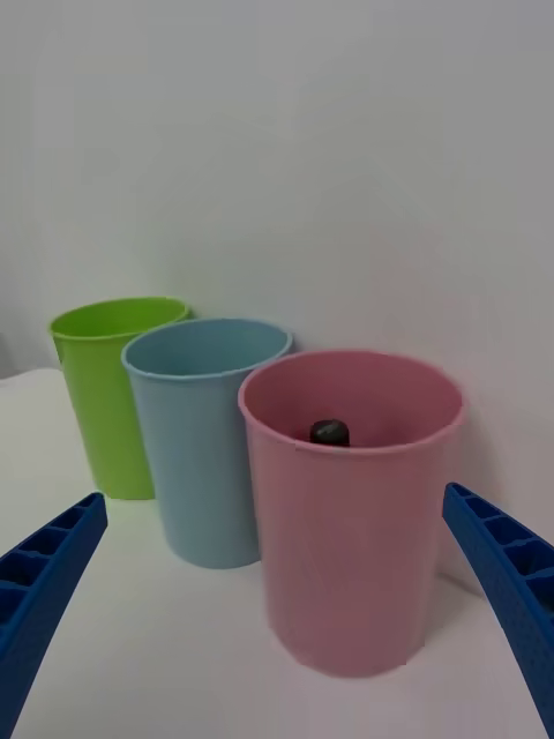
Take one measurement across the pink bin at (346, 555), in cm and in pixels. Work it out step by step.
True span ≈ 26.4 cm
Opposite edges: (344, 351), (387, 670)
Span in the image = √((387 − 344)² + (670 − 351)²) = 322 px
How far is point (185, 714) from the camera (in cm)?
33.9
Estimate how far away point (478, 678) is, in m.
0.353
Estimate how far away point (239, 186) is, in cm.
46.6
